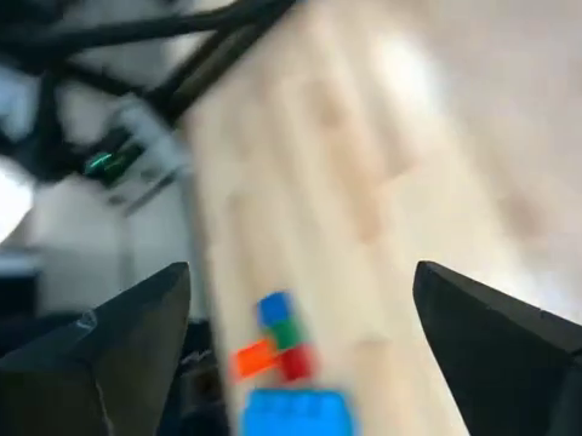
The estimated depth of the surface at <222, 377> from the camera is 19.7 inches.
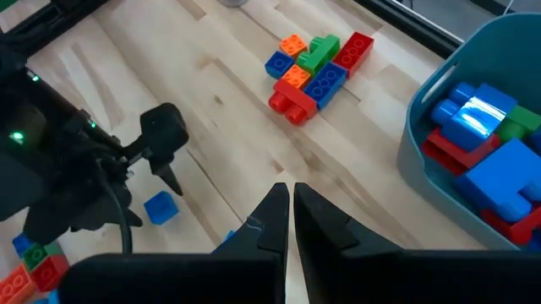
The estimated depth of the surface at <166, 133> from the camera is 11.1 inches.
